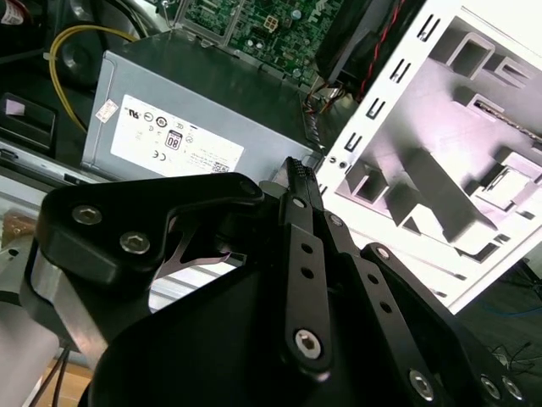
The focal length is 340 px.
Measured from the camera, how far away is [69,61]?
0.331m

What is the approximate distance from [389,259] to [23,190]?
47.3cm

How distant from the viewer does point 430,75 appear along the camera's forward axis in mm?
328

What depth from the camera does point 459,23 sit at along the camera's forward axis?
0.980 ft

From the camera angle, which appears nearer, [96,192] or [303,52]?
[96,192]

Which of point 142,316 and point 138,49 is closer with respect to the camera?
point 142,316

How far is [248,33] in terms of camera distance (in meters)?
0.302

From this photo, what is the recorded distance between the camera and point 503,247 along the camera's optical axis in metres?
0.444

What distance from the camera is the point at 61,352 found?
1.740 feet

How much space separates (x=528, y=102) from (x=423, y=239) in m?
0.195

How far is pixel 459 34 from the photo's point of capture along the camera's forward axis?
285 mm

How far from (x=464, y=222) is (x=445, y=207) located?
1.36 inches

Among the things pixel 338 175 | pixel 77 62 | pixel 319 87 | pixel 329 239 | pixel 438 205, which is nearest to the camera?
pixel 329 239

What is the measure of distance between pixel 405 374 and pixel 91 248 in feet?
0.224

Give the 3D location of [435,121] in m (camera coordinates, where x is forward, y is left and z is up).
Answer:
(0.352, -0.175, 0.084)

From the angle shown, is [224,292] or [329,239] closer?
[224,292]

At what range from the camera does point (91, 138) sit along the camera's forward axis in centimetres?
21.2

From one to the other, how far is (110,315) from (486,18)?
37.0 cm

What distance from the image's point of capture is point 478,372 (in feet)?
0.256

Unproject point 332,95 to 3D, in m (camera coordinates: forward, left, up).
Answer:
(0.302, -0.056, 0.096)

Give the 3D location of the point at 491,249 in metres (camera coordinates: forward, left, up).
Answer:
(0.391, -0.261, -0.057)

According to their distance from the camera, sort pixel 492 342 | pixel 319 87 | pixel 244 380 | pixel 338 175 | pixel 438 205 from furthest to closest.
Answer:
pixel 492 342
pixel 438 205
pixel 319 87
pixel 338 175
pixel 244 380

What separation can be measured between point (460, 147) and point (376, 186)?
0.103m
